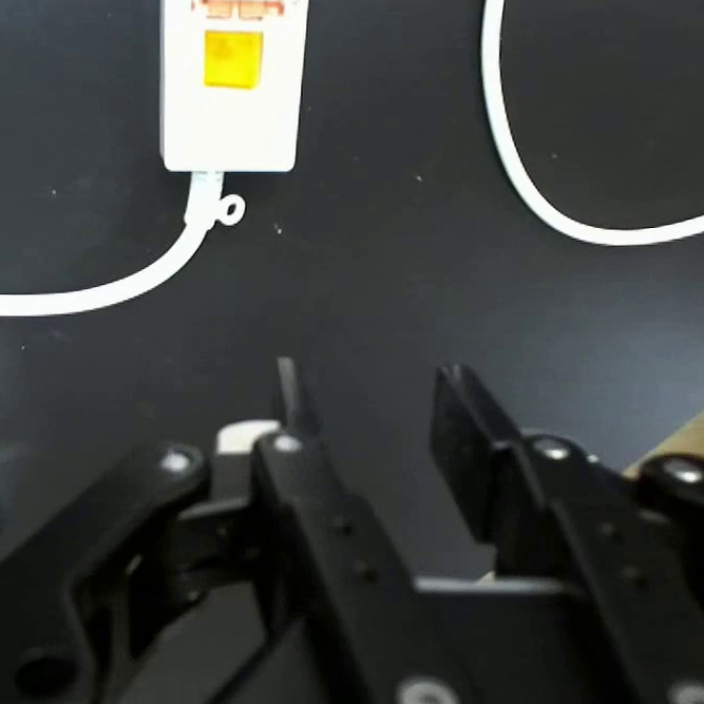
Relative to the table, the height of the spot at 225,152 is 3.2 cm.
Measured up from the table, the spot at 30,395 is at 0.0 cm.
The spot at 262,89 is 3.7 cm above the table.
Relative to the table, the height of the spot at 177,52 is 3.7 cm.
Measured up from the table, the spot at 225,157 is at 3.1 cm.
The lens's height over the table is 31.8 cm.
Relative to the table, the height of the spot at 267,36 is 3.6 cm.
